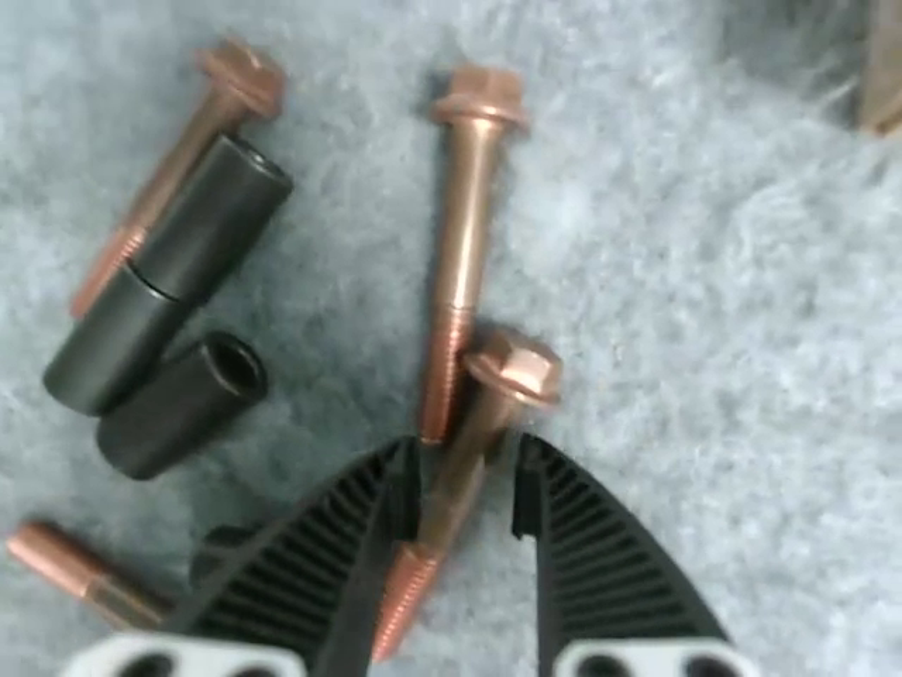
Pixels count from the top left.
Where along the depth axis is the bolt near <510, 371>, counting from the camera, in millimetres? Maybe 117 mm.
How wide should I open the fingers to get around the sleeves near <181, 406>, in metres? Probably around 0.018 m.
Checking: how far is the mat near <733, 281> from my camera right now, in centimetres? Close to 11.8 cm.
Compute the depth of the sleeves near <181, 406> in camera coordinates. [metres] It's about 0.129 m away.
